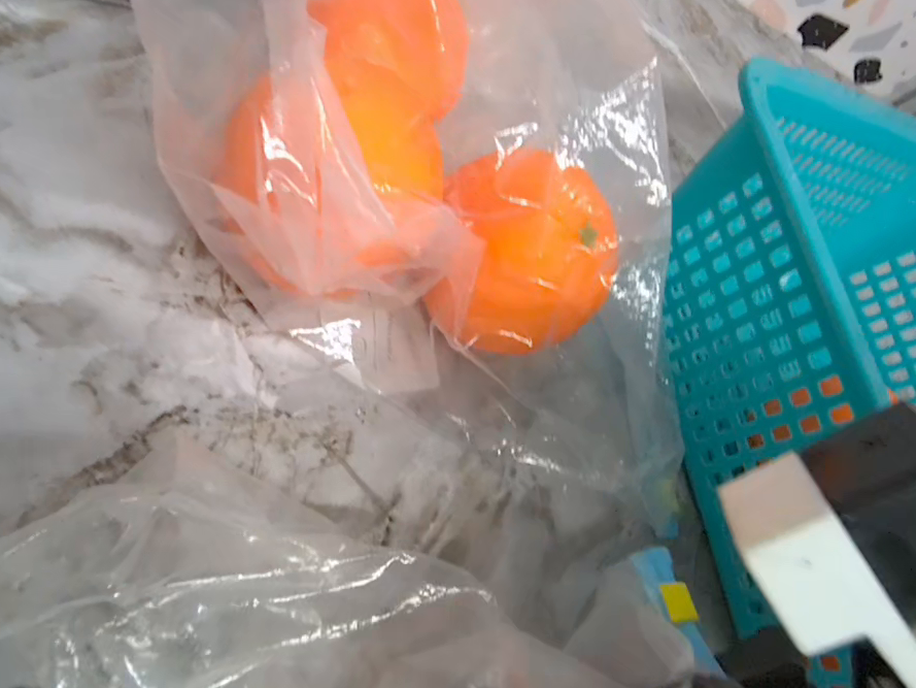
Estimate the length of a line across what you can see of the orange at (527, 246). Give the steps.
Physical size ≈ 7.0 cm
Edge pixels: (509, 354), (545, 151)
Apparent size = √((545 - 509)² + (354 - 151)²) = 206 px
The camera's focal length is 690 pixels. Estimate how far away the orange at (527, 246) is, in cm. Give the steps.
Distance from the camera = focal length · physical size / apparent size = 690 · 7.0 / 206 = 23.4 cm
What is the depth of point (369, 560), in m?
0.235
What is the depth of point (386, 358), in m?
0.268
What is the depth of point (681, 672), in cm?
21.8
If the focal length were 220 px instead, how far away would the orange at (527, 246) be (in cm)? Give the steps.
Distance from the camera = focal length · physical size / apparent size = 220 · 7.0 / 206 = 7.5 cm
